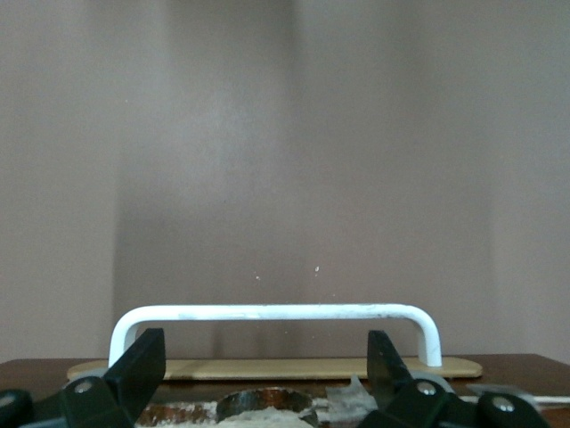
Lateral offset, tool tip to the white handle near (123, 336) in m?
left by 0.077
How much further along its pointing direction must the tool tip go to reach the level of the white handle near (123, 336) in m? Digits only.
0.017
